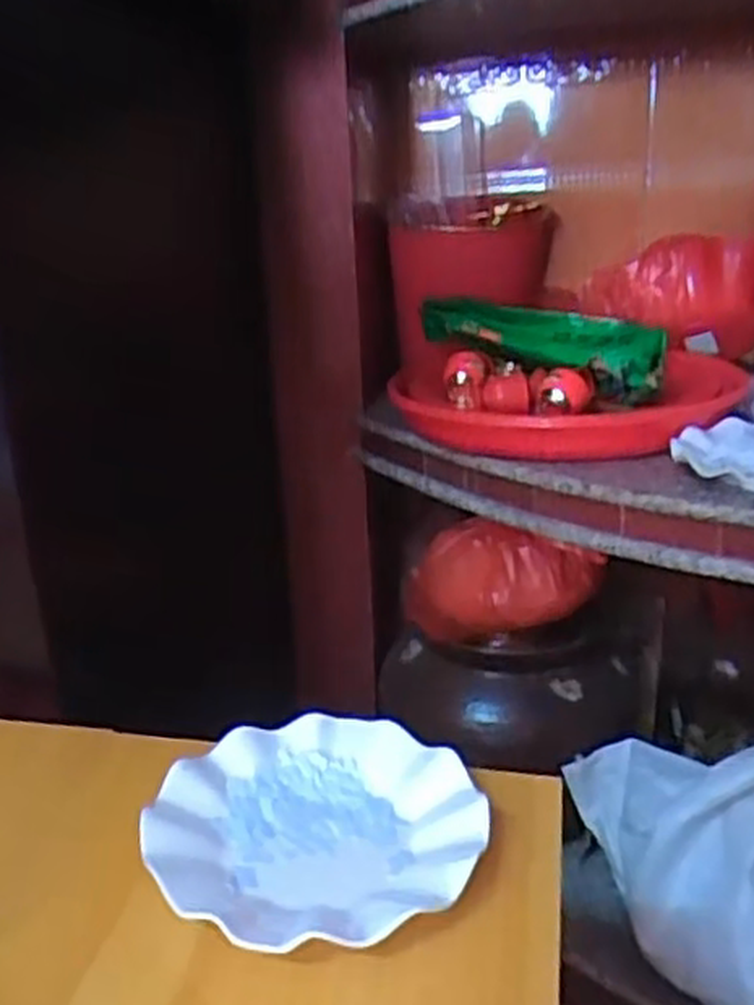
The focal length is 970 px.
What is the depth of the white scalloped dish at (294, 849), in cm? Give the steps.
Opposite edges: (138, 829), (492, 829)
Real span ~ 19.7 cm
Span in pixels = 492 - 138 = 354 px
Distance = focal length * real span / span in pixels = 970 * 19.7 / 354 = 54.0 cm
